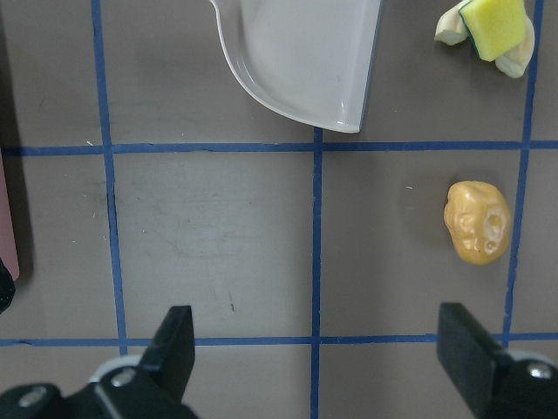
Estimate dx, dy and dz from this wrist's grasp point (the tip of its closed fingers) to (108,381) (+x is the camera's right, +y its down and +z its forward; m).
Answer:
(-0.052, 0.001, -0.065)

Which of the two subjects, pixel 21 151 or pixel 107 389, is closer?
pixel 107 389

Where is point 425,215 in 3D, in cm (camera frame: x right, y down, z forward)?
(16.5, 0.8, 48.1)

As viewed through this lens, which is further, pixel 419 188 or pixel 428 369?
pixel 428 369

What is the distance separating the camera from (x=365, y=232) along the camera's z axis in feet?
1.588

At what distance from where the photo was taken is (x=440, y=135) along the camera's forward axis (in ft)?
1.526

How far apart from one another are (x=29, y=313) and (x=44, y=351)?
0.170 ft

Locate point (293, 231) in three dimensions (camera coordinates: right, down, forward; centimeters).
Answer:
(0.9, 2.8, 48.3)

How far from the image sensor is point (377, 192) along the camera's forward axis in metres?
0.476

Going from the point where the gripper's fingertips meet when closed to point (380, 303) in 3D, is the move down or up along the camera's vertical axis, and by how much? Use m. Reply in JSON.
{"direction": "down", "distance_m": 0.078}

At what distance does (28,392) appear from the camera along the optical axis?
89 mm

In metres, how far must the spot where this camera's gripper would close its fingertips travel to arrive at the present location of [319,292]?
0.345

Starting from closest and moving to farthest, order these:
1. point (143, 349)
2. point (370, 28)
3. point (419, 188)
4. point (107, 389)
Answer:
point (107, 389) → point (370, 28) → point (419, 188) → point (143, 349)

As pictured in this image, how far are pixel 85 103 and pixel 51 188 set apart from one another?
0.348 ft

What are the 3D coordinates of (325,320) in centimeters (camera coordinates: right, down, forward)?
(4.9, 13.9, 50.4)

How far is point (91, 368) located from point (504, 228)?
514 mm

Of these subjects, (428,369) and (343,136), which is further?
(428,369)

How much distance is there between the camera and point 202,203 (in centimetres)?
47.5

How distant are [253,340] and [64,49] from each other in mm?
397

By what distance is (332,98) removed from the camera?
0.449 m

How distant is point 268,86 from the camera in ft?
1.486

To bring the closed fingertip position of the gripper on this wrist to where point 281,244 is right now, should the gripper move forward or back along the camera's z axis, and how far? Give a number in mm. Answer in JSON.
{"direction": "forward", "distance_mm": 326}

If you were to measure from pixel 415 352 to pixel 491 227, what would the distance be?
7.50 inches

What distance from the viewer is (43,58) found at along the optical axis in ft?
1.453

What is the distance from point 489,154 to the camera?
470mm

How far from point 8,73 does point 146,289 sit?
11.20 inches

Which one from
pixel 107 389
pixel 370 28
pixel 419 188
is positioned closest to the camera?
pixel 107 389
